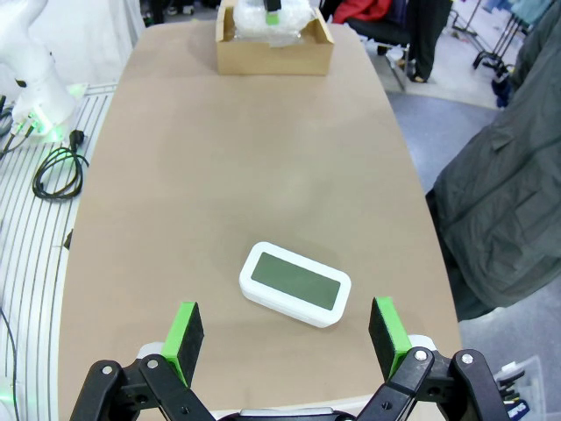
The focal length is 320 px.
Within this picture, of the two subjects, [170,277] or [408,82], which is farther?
[408,82]

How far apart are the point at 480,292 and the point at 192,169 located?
61.3 centimetres

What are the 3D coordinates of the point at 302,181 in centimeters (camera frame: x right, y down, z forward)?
(3.6, -5.6, 52.0)

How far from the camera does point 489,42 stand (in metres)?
2.898

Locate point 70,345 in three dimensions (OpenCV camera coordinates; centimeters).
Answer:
(-29.7, 18.2, 35.7)

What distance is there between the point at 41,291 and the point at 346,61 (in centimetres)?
85.9

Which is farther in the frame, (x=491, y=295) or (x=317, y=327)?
(x=491, y=295)

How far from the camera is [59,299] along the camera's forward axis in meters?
0.506

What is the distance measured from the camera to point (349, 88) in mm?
653

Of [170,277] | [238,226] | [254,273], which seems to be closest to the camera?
[254,273]

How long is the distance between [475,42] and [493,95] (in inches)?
43.19

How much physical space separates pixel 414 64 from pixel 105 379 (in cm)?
271.2

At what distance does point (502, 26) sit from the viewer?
3407 mm

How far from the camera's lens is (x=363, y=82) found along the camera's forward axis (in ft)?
2.199

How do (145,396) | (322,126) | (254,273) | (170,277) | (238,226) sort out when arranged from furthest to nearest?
(322,126) > (238,226) > (170,277) > (254,273) > (145,396)

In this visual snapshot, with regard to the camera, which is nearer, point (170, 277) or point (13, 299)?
point (170, 277)

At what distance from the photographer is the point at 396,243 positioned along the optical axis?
0.481m

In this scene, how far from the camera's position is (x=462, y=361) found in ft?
0.266

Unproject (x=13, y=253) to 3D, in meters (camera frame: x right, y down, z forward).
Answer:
(-0.601, 0.082, 0.535)

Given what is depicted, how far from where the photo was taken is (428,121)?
6.599 ft

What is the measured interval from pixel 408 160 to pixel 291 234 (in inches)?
10.98

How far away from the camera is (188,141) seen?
0.541 metres

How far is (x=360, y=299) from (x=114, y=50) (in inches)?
75.87
